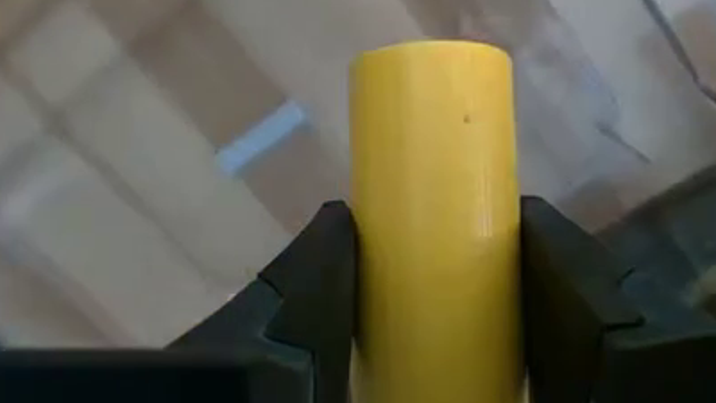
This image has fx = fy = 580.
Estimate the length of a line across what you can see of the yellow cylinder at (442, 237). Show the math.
Real size ≈ 2.4 cm
Opposite edges: (360, 237), (518, 237)
Size in the image = 518 − 360 = 158 px
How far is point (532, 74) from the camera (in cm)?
20.8
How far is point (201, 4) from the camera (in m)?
0.203
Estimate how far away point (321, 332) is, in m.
0.072
